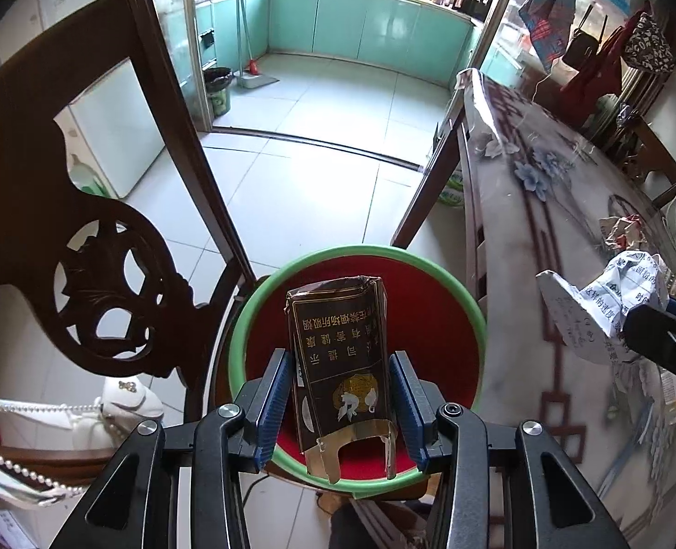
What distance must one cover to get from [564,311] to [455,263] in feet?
3.591

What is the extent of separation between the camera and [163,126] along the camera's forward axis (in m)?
0.231

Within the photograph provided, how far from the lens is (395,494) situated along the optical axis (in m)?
0.363

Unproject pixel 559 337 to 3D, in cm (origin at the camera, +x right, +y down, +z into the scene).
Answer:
(19.3, 5.3, 18.4)

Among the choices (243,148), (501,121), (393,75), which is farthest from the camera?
(393,75)

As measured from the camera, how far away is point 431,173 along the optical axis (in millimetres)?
721

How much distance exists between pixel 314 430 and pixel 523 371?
0.167m

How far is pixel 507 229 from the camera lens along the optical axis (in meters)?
0.243

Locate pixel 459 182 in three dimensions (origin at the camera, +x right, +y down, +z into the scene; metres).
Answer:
(0.524, -0.400, 1.090)

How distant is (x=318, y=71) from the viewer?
181.9 cm

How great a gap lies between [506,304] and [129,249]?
35.1 centimetres

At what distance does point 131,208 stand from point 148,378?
82.8 cm

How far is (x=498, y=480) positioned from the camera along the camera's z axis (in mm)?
136

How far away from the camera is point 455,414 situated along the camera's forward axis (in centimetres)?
7.2

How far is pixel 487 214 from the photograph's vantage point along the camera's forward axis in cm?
27.0

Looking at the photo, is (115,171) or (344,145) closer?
(115,171)

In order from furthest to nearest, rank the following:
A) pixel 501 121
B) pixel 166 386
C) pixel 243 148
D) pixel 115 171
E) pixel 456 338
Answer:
pixel 243 148 > pixel 115 171 > pixel 166 386 > pixel 501 121 > pixel 456 338

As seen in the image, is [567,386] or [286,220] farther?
[286,220]

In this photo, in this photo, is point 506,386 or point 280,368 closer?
point 280,368

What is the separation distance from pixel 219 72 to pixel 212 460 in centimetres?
186.1

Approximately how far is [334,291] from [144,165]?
1.554 m

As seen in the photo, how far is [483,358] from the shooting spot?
0.742 ft

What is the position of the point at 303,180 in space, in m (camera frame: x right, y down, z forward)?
(-0.154, -0.422, 1.215)
